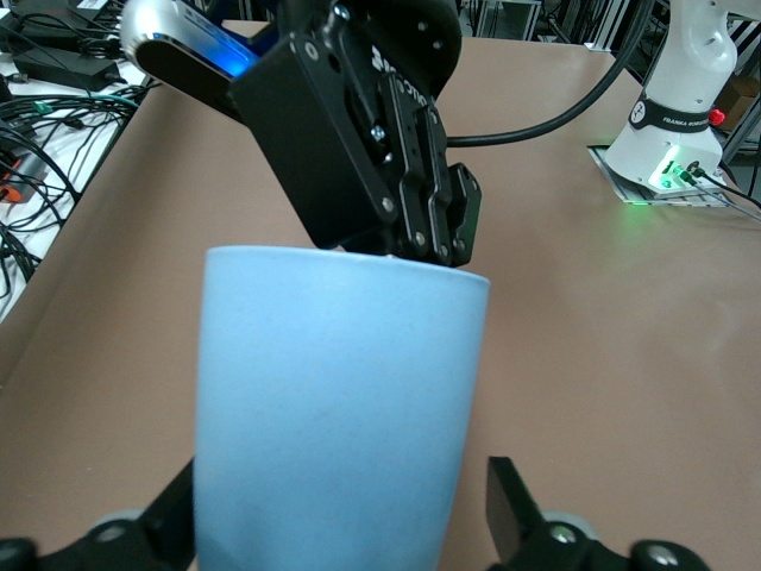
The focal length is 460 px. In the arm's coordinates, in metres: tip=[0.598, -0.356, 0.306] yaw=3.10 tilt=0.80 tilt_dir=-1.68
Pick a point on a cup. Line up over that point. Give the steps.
Cup: at (339, 405)
Going straight down, the gripper lands at: (355, 465)
Error right in the image ~ -0.004 m
Error up in the image ~ -0.008 m (as if seen from straight overhead; perspective puts the point's pixel above the landing spot)
Image right, in the arm's axes = (cos(yaw), sin(yaw)) = (cos(3.10), sin(3.10)) = (-0.999, 0.042)
Image up, in the arm's axes = (-sin(yaw), cos(yaw)) = (-0.042, -0.999)
Move = error right * image right + error up * image up = -0.004 * (-0.999, 0.042) + (-0.008) * (-0.042, -0.999) = (0.004, 0.008) m
New position = tip + move = (0.598, -0.356) + (0.004, 0.008) = (0.602, -0.348) m
Distance to move = sqrt(0.004**2 + 0.008**2) = 0.009 m
Already lined up (within 0.02 m)? 0.009 < 0.02, so yes
